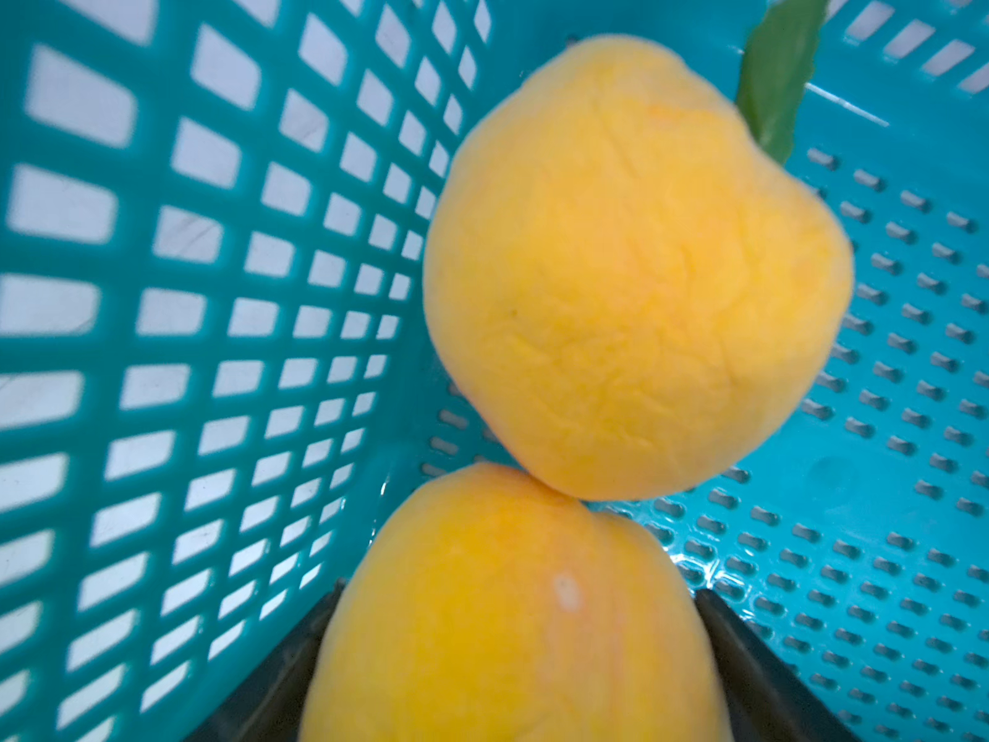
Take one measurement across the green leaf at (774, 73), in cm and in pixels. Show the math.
Physical size ≈ 1.1 cm
Endpoints: (742, 65), (806, 82)
Size in the image = √((806 − 742)² + (82 − 65)²) = 66 px
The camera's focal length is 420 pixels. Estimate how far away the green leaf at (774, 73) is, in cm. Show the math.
Depth = focal length × physical size / size in the image = 420 × 1.1 / 66 = 7.0 cm
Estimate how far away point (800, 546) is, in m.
0.137
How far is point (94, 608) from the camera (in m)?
0.066
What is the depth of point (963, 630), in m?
0.138
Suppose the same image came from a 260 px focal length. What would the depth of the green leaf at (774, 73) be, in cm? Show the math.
Depth = focal length × physical size / size in the image = 260 × 1.1 / 66 = 4.3 cm
